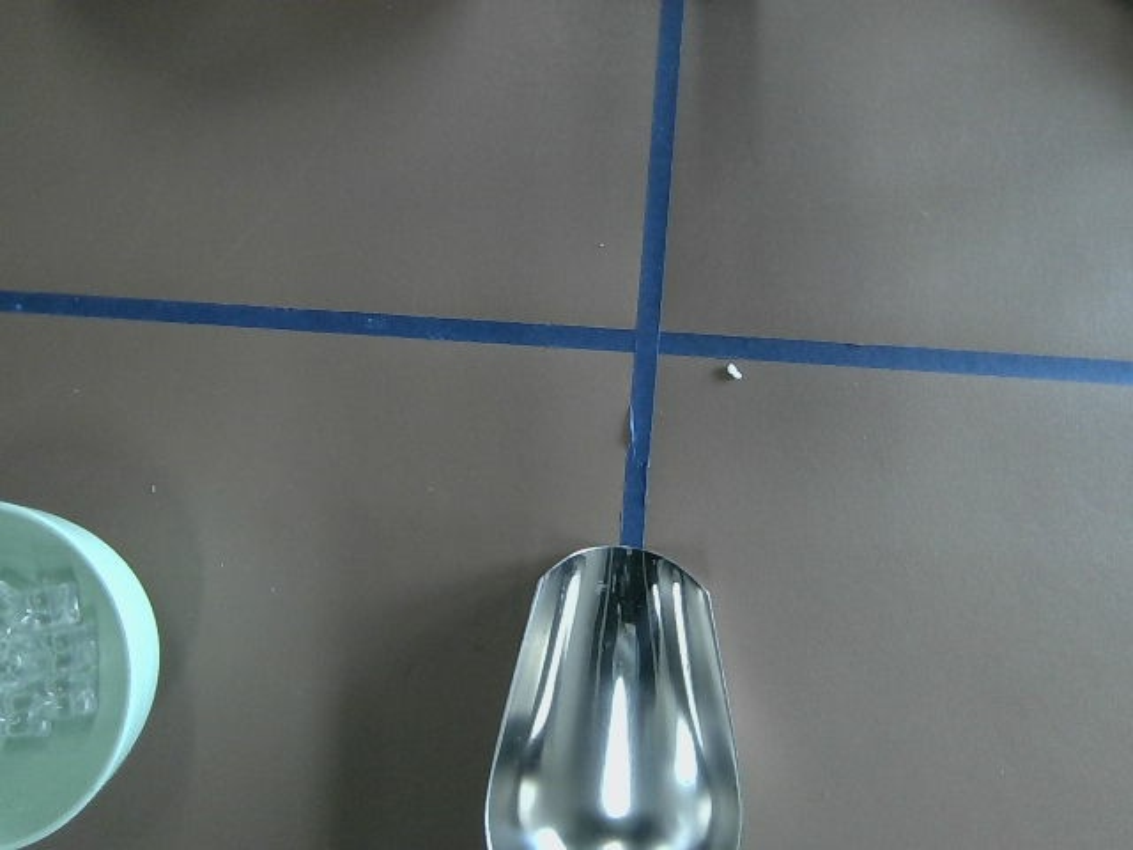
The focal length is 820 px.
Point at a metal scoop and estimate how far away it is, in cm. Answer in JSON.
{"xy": [615, 751], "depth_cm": 32.2}
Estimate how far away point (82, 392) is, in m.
0.371
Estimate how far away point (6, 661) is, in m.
0.354
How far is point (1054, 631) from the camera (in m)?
0.340
